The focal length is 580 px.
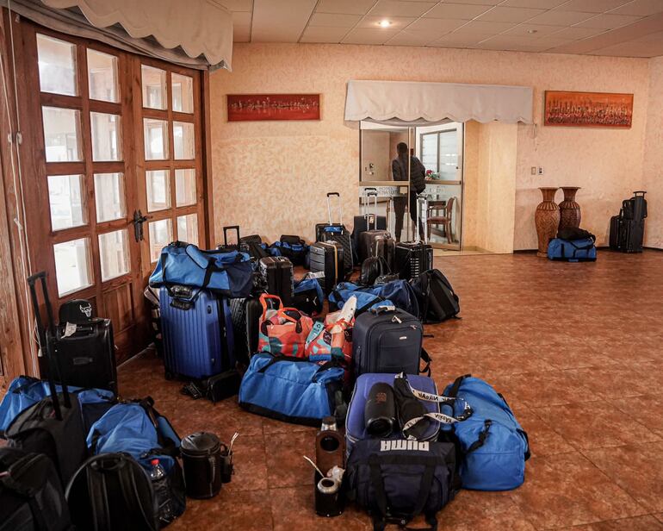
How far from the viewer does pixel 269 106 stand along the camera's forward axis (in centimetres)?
759

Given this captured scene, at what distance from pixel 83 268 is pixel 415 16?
4596 millimetres

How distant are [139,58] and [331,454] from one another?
10.3ft

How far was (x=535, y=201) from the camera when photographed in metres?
8.70

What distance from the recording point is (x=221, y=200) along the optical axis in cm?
770

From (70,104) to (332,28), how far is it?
4.15 metres

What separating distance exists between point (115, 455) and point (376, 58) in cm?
690

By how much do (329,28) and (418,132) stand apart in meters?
3.37

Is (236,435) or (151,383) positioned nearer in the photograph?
(236,435)

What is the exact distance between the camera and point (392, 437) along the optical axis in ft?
7.97

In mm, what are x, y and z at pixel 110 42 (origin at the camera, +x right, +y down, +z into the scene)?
(-1404, -1415, 3695)

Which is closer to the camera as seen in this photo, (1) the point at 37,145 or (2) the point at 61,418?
(2) the point at 61,418

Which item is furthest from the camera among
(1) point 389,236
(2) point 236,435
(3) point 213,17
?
(1) point 389,236

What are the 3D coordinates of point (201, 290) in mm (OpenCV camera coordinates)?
(-782, 147, 3486)

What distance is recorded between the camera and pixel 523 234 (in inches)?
345

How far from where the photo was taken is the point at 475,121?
30.1 feet

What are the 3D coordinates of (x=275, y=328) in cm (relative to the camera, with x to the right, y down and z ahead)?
(-33, 37, 343)

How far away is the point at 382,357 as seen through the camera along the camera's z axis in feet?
10.1

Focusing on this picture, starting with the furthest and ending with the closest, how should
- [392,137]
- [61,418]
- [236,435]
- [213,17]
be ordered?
[392,137] → [213,17] → [236,435] → [61,418]

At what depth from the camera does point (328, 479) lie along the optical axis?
2.33 metres

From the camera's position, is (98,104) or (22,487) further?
(98,104)

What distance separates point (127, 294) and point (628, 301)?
4.59 m

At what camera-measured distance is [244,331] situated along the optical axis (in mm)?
3707
